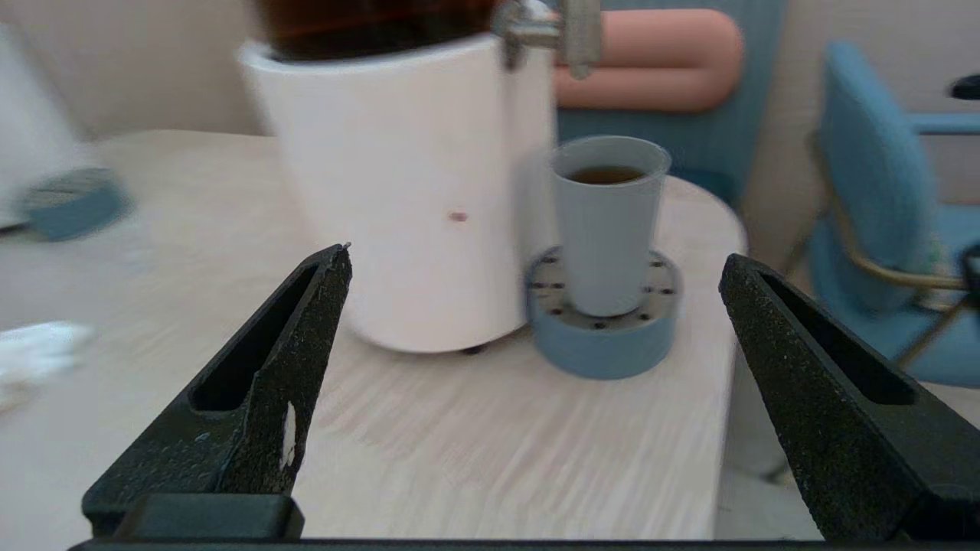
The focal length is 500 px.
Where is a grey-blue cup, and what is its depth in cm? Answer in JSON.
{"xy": [607, 211], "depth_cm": 32.2}
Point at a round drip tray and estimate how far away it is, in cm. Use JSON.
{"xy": [600, 347], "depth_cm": 37.1}
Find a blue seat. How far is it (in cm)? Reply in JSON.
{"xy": [883, 177], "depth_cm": 66.6}
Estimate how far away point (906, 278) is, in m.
0.682
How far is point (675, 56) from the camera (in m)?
1.028
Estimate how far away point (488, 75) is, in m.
0.316
